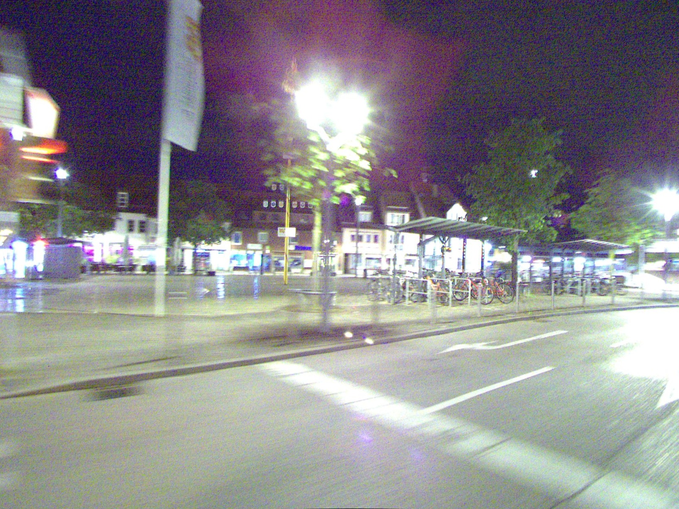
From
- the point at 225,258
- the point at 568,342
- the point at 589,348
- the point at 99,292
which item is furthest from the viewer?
the point at 225,258

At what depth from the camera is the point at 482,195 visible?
759 inches

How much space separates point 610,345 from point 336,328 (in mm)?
5250

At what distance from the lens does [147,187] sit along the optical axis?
5495cm

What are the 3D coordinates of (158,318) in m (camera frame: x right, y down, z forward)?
(-3.94, 1.34, 9.29)

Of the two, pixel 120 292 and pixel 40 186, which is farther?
pixel 120 292

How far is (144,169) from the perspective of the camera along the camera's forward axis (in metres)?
60.2

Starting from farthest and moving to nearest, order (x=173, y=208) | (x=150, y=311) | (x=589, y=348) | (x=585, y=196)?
(x=173, y=208) → (x=585, y=196) → (x=150, y=311) → (x=589, y=348)

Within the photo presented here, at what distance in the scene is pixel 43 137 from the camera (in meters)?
5.48

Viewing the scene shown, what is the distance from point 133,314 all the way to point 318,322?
4529 millimetres

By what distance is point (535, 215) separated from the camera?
17.0m

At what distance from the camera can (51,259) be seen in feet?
93.2

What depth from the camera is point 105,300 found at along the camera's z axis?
44.2ft

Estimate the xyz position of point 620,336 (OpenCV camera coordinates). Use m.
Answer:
(5.93, 1.66, 8.57)

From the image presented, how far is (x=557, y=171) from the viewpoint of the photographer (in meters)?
16.6

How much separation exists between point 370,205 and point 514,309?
48.0 metres

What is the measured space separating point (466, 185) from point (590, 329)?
10.9 metres

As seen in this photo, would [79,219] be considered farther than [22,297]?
Yes

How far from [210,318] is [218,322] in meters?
0.47

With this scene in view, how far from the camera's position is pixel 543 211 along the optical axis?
651 inches

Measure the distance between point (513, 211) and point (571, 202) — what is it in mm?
10083

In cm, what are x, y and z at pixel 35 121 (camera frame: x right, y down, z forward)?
(-418, -177, 595)
